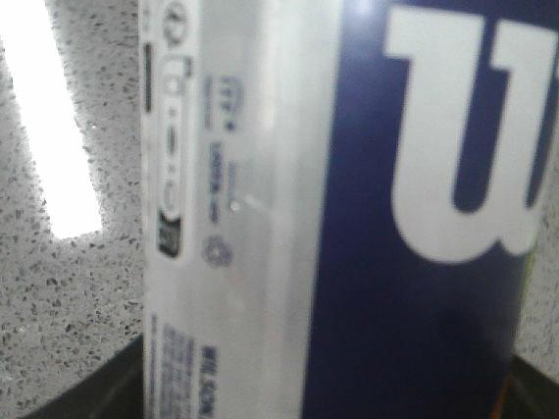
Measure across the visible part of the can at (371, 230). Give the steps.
Real size ≈ 6.4 cm
Edge pixels: (144, 230), (536, 230)
Size in pixels = 536 - 144 = 392 px
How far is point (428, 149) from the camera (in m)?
0.07
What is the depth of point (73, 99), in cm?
20.6
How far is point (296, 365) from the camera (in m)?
0.07
